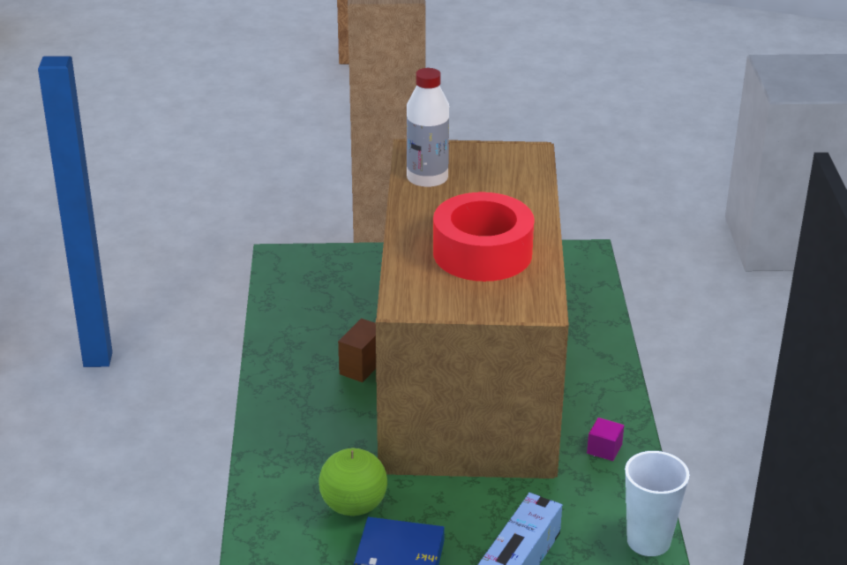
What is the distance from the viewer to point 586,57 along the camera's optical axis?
465.0 cm

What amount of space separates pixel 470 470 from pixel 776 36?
3.324 meters

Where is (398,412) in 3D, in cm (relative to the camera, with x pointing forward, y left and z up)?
(173.6, 2.9, -14.8)

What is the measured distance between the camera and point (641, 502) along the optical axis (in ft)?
5.358

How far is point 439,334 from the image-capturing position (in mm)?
1671

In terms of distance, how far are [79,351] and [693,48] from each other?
2231 mm

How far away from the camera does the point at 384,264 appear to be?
175.8 cm

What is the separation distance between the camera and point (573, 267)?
84.51 inches

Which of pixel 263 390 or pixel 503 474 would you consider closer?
pixel 503 474

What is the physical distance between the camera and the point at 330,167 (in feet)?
13.455

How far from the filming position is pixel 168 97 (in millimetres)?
4424

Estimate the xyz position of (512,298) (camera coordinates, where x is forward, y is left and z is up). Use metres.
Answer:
(1.703, -0.099, -0.018)

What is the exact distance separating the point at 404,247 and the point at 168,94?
2795 mm

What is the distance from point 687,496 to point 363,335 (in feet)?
4.335

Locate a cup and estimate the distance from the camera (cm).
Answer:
(654,500), 162.3 cm

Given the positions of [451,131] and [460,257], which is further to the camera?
[451,131]

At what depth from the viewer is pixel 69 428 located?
320.6cm
